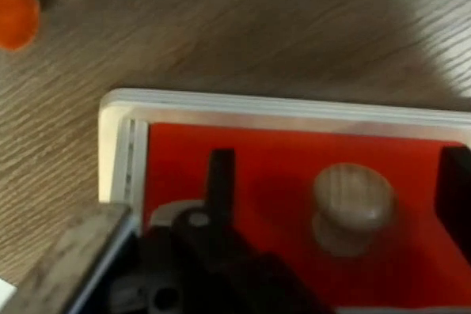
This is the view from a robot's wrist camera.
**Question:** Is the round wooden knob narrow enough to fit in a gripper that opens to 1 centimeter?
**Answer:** no

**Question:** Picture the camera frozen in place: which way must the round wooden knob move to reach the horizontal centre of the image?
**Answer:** left

